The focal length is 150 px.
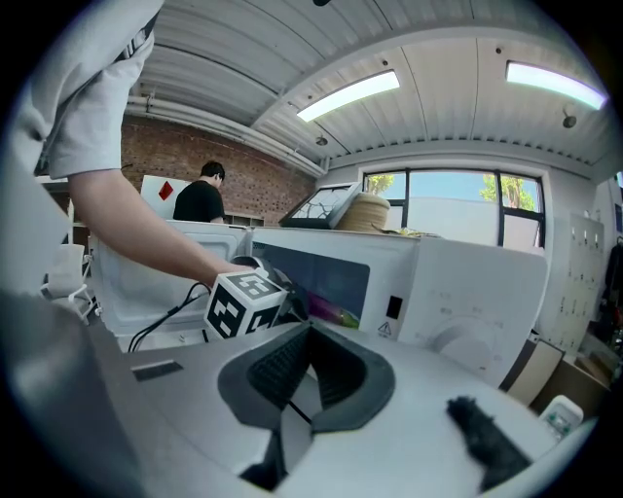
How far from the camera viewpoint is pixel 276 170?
2504 millimetres

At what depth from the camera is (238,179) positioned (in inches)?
81.21

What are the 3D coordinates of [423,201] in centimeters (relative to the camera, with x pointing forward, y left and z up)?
(207.4, -188.2, 81.0)

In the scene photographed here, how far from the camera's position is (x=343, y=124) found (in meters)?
1.806

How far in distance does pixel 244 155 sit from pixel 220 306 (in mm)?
2684

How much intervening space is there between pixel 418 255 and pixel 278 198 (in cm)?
282.6

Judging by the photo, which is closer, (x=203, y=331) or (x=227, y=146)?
(x=203, y=331)

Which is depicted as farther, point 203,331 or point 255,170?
point 255,170

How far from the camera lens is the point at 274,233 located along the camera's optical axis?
259 mm

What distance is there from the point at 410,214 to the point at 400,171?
839 mm

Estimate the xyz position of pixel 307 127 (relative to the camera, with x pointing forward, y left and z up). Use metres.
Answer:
(1.934, 0.091, 1.933)

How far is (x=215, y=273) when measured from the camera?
189 millimetres

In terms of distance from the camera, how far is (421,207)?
83.14 inches

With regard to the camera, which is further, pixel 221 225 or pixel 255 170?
pixel 255 170

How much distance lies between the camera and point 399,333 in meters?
0.095

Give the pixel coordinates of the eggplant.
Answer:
(336, 314)

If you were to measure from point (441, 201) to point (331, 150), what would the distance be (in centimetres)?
218.9

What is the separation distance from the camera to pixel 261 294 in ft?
0.516
